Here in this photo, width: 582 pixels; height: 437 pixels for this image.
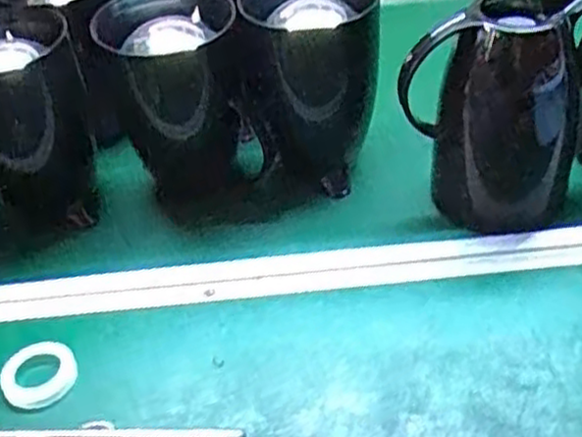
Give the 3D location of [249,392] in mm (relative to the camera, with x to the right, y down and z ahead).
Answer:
(-32, 136, 596)

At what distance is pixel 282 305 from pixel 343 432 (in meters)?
0.14

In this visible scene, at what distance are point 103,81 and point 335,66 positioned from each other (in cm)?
22.0

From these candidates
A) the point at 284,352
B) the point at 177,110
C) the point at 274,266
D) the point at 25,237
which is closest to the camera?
the point at 284,352

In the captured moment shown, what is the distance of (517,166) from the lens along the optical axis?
693 mm

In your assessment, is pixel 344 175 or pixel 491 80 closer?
pixel 491 80

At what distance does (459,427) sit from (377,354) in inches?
3.48

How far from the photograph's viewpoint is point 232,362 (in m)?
0.62

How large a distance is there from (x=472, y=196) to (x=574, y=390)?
0.664ft

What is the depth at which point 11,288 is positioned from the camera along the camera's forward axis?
2.269 ft

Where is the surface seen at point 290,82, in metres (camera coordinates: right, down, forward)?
(-0.001, -0.132, 0.733)

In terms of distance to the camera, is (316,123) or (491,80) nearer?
(491,80)

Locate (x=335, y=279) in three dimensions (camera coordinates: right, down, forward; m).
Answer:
(0.040, 0.055, 0.685)

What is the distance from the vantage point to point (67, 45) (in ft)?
2.27

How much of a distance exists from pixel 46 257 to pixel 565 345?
568 mm

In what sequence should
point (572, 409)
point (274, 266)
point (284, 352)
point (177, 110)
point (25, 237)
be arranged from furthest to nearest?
point (25, 237), point (177, 110), point (274, 266), point (284, 352), point (572, 409)

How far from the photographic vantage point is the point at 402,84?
2.178 ft

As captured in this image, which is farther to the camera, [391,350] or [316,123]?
[316,123]

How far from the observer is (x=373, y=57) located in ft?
2.41

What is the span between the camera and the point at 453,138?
0.70 m

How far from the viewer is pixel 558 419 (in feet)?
1.83

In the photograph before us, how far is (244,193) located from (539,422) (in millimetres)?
389

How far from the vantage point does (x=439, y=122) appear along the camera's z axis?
71.2 cm
